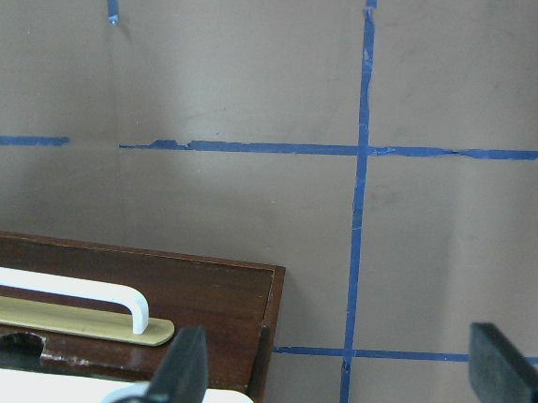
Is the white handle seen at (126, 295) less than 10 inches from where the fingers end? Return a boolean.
True
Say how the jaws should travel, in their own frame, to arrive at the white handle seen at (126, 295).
Left 5.4 inches, then down 1.6 inches, then forward 5.6 inches
